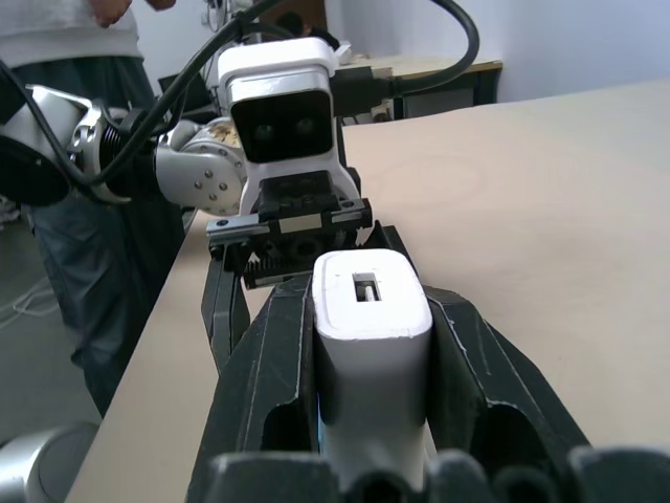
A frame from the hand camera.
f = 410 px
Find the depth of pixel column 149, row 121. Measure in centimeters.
about 17.6 centimeters
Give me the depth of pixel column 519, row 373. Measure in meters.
about 0.063 meters
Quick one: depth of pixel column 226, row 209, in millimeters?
about 298 millimeters
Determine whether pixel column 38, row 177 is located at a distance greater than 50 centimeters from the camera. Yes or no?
no
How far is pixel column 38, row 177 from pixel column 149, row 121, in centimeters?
about 15.1 centimeters
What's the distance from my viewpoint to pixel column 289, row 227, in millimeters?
about 174 millimeters
